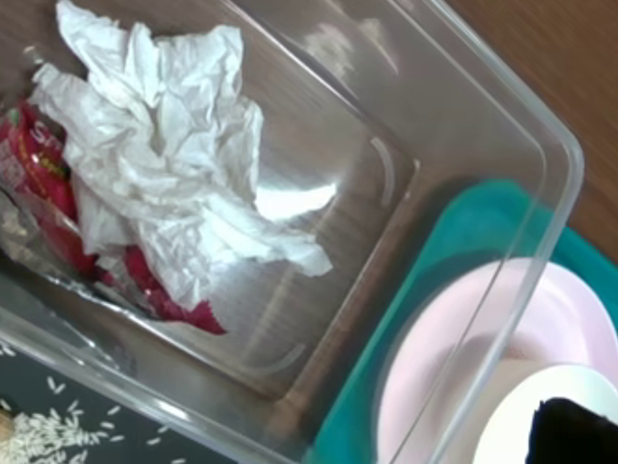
State how much farther from the camera the spot at x=475, y=109 is than the spot at x=570, y=448. In mm, please.
Answer: 194 mm
Quick one: depth of the spot at x=58, y=243, in mm?
Answer: 238 mm
What's the range from the camera to the spot at x=216, y=230, in mm?
Answer: 250 mm
The spot at x=175, y=327 is it farther from camera than the spot at x=574, y=261?
Answer: no
So how far away from us is the spot at x=196, y=282 in this picture, in mm?
Answer: 250 mm
Straight-line distance, the spot at x=196, y=282 to the spot at x=216, y=230, in mm?
Answer: 23 mm
